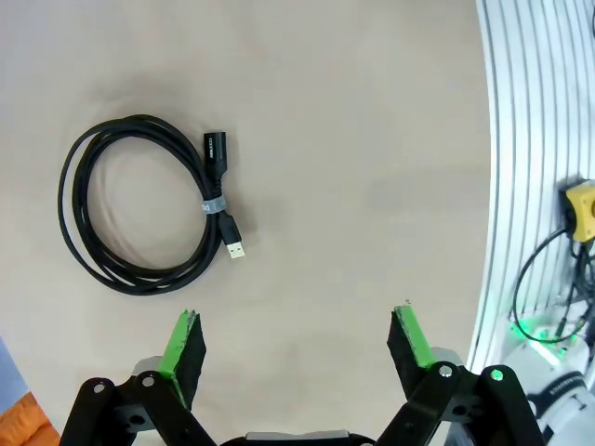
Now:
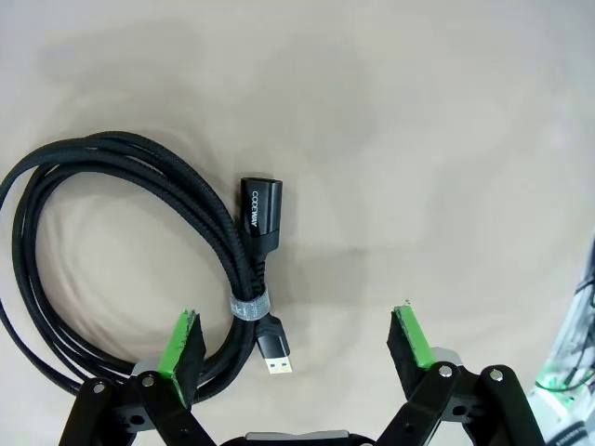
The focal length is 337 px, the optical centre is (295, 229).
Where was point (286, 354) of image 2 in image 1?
[239, 239]
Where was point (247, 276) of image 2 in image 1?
[208, 184]
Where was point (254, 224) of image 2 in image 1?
[211, 156]
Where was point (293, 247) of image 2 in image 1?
[238, 174]
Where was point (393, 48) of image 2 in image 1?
[283, 49]
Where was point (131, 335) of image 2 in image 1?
[146, 245]
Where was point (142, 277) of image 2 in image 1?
[153, 201]
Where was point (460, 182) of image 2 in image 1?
[342, 121]
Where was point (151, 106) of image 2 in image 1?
[154, 101]
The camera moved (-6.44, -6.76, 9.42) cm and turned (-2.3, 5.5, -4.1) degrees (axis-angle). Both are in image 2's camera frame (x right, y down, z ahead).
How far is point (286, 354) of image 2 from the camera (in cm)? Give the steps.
Match in image 1: (239, 239)
Lens distortion: too large to triangulate
Depth by eye ≈ 16.0 cm
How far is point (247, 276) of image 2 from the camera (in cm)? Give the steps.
Match in image 1: (208, 184)
Lens distortion: small
With the camera's turn undone = (208, 184) rotated by (2.3, -5.5, 4.1) degrees = (176, 161)
Shift in y = 161 − 276 = -115 px
Pixels from centre = 161 − 229 = -68 px
Depth = (focal length × move down − pixels from centre × move ahead) / shift = (337 × (-6.76) − (-68) × 9.42) / (-115) = (-2278.12 − (-640.56)) / (-115) = -1637.56 / (-115) = 14.2 cm
